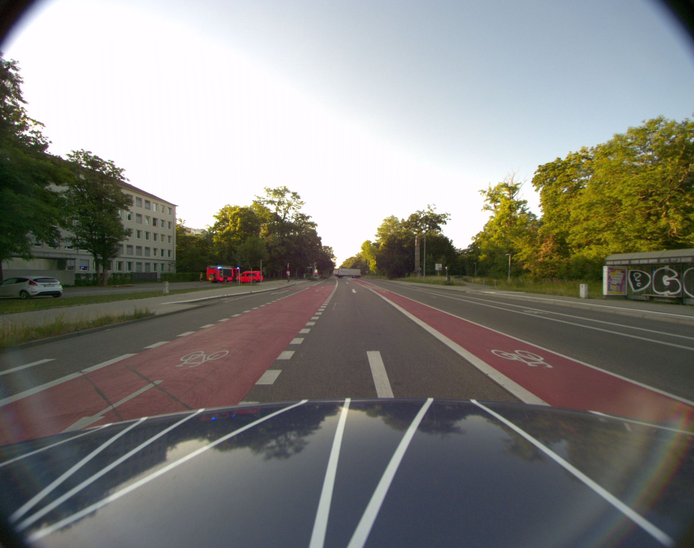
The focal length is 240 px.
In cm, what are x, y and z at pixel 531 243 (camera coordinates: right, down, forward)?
(2425, -445, 3221)

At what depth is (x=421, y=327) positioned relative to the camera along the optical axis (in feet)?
24.7

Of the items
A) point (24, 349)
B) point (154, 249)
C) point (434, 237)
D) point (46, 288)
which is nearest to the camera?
point (24, 349)

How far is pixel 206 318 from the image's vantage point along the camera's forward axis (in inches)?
390

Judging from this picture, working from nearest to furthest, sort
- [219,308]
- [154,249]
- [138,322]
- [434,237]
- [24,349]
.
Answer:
[24,349], [138,322], [219,308], [154,249], [434,237]

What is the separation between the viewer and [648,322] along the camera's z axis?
31.0 ft

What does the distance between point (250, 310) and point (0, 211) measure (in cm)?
1542

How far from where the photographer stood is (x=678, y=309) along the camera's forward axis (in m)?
12.0

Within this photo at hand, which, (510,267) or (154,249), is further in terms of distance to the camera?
(154,249)

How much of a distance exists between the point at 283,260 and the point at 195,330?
47793 millimetres

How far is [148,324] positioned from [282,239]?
4560 cm

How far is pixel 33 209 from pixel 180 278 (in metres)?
35.7

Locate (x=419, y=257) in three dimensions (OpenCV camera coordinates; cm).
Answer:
(1873, -510, 6419)

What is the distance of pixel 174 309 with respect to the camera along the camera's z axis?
1178cm

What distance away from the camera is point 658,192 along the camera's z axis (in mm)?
20334

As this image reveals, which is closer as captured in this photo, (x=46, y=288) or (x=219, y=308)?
(x=219, y=308)

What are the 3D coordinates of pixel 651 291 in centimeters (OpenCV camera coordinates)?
(1800, 86, 1450)

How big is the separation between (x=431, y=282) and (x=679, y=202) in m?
26.3

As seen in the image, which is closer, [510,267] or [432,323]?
[432,323]

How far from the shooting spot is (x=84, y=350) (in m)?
5.91

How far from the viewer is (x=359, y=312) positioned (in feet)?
34.6

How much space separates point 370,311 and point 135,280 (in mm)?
44304

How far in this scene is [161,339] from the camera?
22.2 ft
